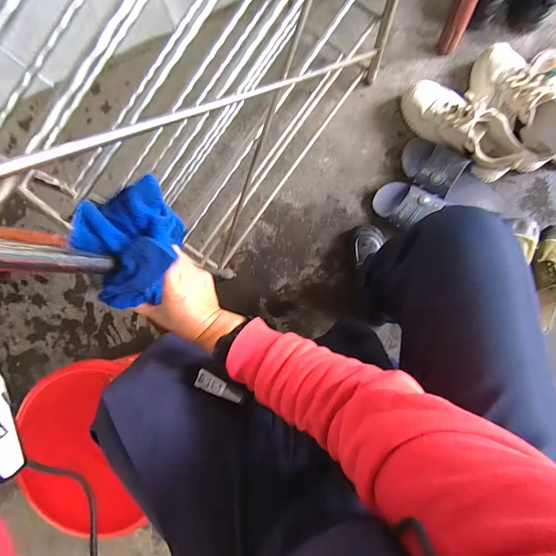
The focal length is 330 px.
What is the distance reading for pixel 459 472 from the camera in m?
0.175

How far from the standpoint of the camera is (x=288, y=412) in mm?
339

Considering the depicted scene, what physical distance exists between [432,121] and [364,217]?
24.8 centimetres

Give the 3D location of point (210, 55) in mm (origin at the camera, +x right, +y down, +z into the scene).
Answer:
(-102, -336, 493)

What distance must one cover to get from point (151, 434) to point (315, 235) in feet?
1.874

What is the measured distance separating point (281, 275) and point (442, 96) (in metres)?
0.537

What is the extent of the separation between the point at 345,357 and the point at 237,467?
0.577 feet

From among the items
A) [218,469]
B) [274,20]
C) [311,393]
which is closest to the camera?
[311,393]

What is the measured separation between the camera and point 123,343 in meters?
0.868

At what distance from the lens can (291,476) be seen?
1.327 feet

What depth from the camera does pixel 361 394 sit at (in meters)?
0.278

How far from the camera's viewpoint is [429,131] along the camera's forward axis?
2.406 feet

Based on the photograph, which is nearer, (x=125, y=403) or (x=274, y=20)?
(x=125, y=403)

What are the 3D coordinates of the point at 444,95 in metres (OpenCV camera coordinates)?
(0.365, -0.399, 0.716)

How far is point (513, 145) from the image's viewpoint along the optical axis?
67.9cm

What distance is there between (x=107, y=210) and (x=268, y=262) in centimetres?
50.8

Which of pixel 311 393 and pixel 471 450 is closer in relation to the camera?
pixel 471 450

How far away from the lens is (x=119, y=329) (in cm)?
86.4

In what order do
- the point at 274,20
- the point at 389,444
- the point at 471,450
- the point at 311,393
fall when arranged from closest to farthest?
1. the point at 471,450
2. the point at 389,444
3. the point at 311,393
4. the point at 274,20

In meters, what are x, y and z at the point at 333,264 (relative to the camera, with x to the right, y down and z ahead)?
(0.139, -0.034, 0.814)

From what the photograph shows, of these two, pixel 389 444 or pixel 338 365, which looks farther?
pixel 338 365

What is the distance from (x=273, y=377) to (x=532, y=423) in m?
0.261

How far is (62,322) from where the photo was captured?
0.877 metres
